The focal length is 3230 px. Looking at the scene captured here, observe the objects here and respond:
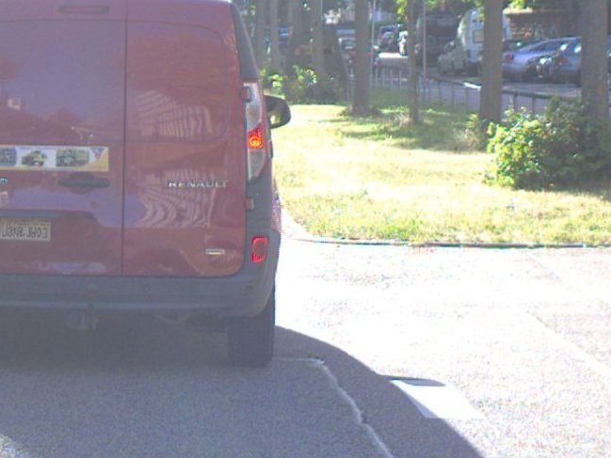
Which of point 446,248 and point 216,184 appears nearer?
point 216,184

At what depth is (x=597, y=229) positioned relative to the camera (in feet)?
79.3

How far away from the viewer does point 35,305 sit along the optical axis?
14.1 meters

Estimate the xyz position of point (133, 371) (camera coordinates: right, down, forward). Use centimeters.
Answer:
(-79, 65, 1486)

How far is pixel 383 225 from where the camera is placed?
24.7 meters

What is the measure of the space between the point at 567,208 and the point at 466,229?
2.57m

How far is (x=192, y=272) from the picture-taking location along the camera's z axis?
1418 cm

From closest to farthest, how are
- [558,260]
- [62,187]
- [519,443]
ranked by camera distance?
[519,443], [62,187], [558,260]

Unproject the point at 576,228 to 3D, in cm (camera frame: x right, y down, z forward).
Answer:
(202, -1, 2437)

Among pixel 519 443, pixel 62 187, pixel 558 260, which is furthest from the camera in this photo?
pixel 558 260

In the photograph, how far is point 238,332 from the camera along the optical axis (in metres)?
14.7

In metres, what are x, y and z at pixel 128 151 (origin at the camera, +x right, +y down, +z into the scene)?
(-0.78, -0.34, 14.15)

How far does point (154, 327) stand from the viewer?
14.9 m

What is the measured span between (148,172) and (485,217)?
12.0 m

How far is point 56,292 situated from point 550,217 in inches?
463

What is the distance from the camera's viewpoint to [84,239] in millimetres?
14243

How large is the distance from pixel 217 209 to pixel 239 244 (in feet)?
0.59

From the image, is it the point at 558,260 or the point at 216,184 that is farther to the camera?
the point at 558,260

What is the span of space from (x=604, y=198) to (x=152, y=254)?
1475 centimetres

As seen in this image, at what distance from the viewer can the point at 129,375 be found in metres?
14.6

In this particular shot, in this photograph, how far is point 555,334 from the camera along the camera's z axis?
17203 mm

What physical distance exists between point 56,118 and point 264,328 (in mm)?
1470
